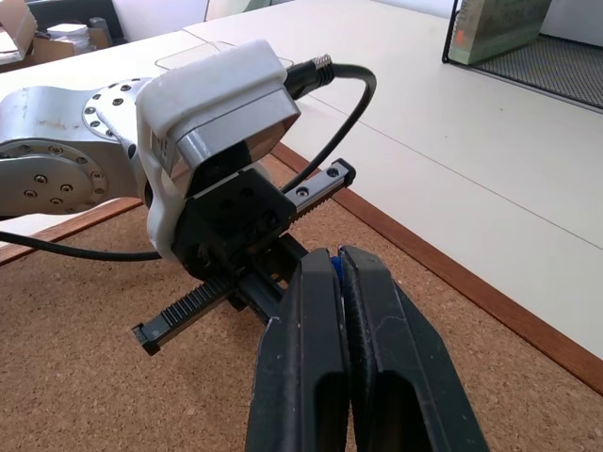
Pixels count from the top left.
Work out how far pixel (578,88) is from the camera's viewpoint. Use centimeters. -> 43.8 cm
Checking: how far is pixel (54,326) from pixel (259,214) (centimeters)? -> 16.2 cm
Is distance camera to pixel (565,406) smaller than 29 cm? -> yes
